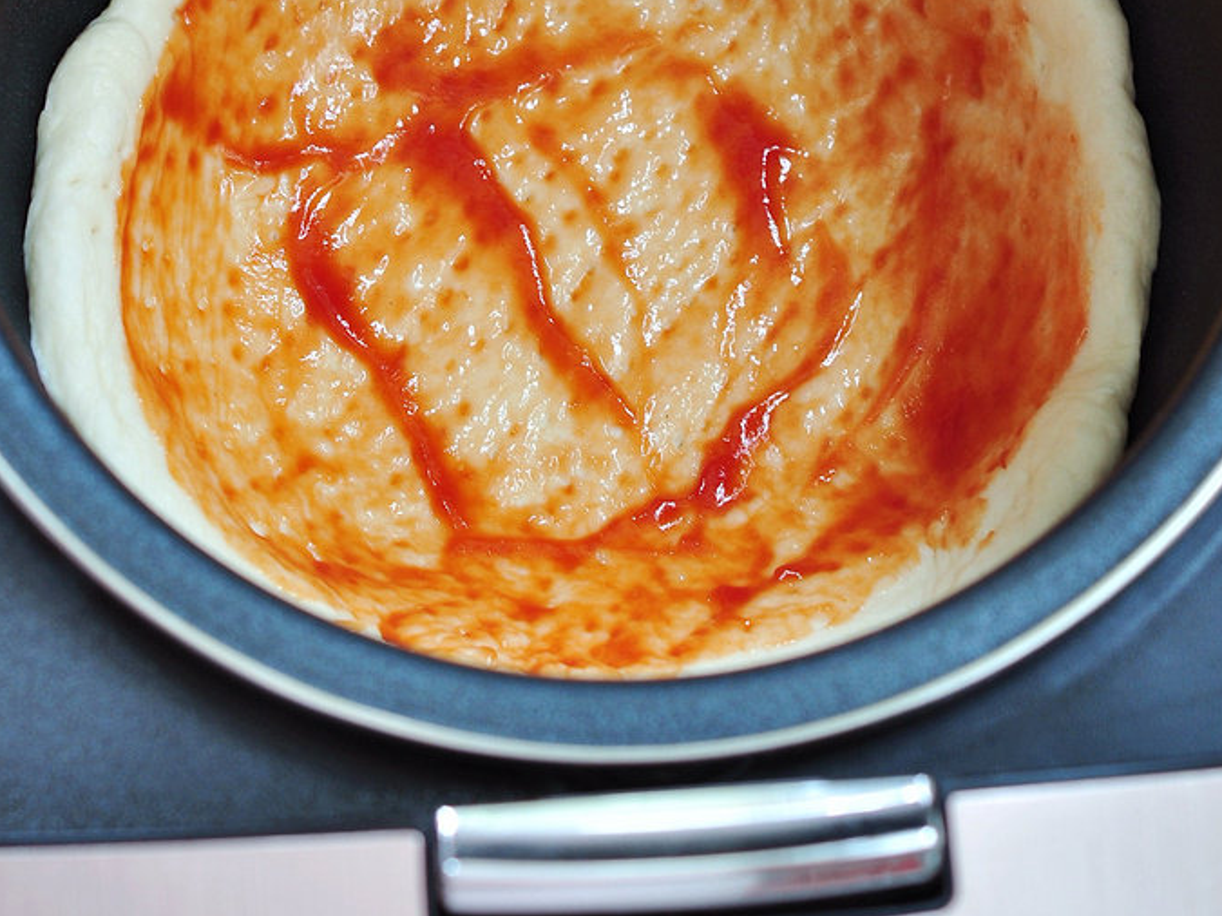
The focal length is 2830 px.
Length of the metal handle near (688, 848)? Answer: approximately 78 mm
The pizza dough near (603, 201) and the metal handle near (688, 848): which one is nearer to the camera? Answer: the metal handle
